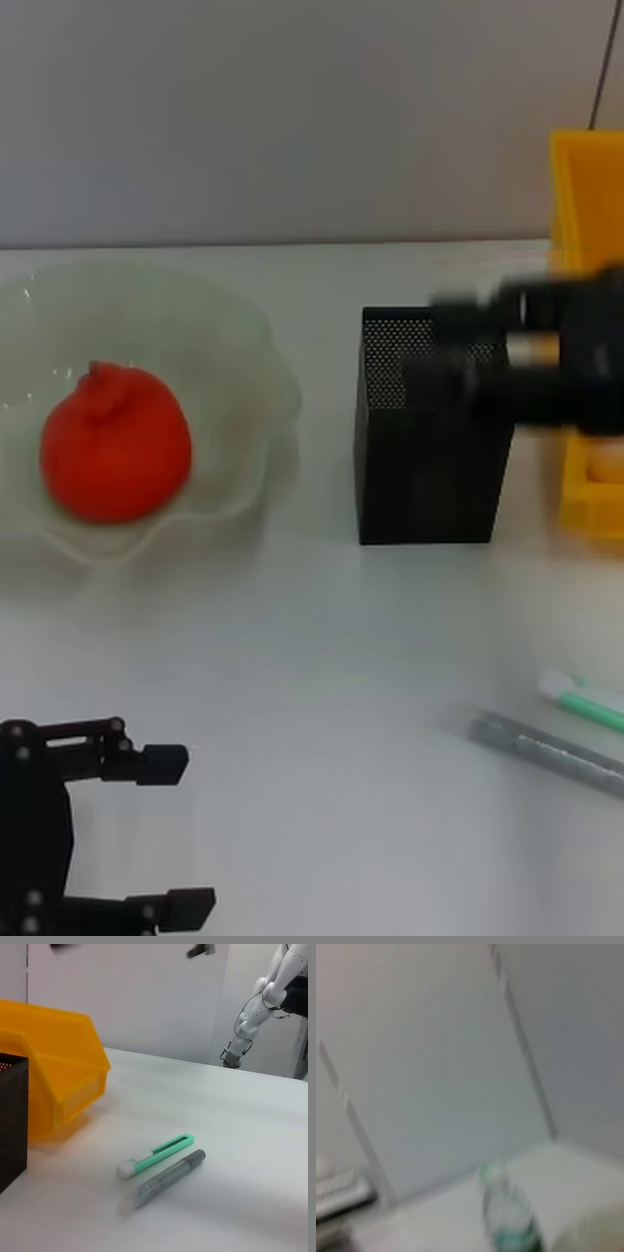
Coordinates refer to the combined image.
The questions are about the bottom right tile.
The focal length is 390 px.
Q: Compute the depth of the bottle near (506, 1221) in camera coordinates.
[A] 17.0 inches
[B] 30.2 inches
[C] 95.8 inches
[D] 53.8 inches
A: A
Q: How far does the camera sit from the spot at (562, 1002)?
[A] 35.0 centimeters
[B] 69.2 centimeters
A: B
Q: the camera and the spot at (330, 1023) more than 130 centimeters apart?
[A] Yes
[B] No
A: B
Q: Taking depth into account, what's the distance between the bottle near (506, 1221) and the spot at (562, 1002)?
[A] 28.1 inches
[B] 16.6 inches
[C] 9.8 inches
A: B
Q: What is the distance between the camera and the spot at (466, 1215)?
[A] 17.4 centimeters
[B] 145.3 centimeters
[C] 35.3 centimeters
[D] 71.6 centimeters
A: D
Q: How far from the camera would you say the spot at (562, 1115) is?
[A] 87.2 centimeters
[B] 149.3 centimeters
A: A
